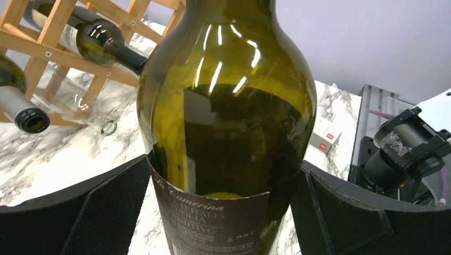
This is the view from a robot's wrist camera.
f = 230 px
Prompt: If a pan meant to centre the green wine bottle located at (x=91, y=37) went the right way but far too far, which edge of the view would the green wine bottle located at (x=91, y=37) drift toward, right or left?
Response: right

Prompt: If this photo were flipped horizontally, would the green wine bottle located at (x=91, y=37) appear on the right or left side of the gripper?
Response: right

